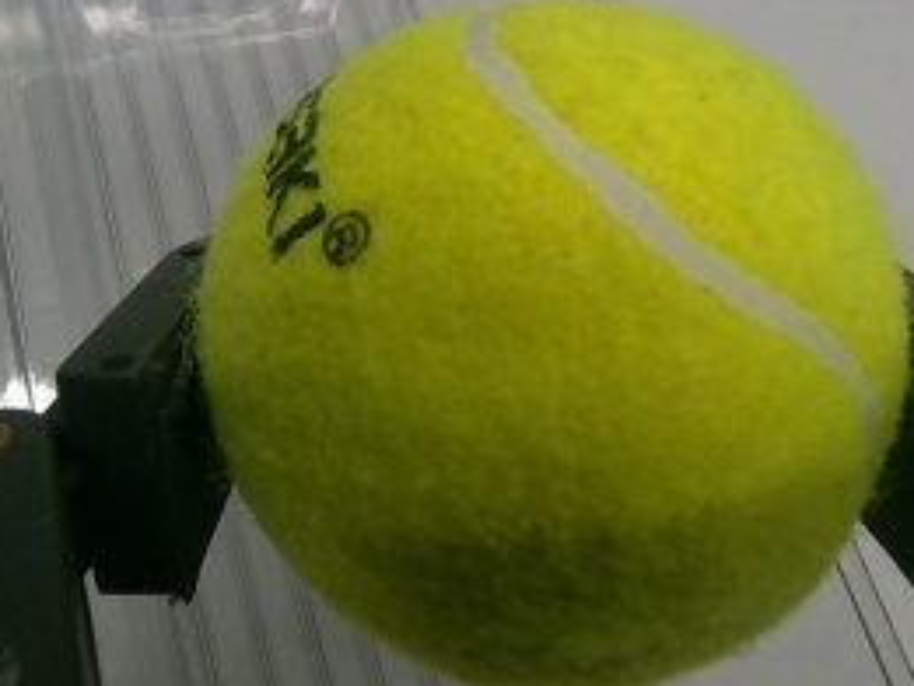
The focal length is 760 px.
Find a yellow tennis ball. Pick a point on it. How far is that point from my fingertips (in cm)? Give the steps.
Where the fingertips would meet: pixel (505, 283), depth ≈ 11.2 cm
Yellow tennis ball: pixel (555, 337), depth ≈ 4.2 cm
Ahead = object depth − fingertip depth = 4.2 − 11.2 = -7.0 cm
Right of the fingertips ≈ -0.3 cm
Down from the fingertips ≈ 0.2 cm
Total distance = √(ahead² + right² + down²) = √((-7.0)² + (-0.3)² + 0.2²) = 7.0 cm
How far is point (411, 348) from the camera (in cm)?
4.4
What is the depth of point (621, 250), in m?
0.042
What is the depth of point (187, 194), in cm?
18.0
